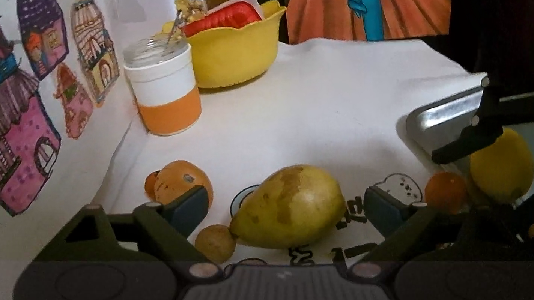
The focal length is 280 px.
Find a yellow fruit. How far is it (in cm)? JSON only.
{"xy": [298, 204], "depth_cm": 15.2}
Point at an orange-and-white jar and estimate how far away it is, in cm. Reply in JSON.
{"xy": [158, 67], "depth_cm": 26.8}
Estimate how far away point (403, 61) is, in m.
0.43
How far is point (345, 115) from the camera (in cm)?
31.1
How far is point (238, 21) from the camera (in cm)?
36.8
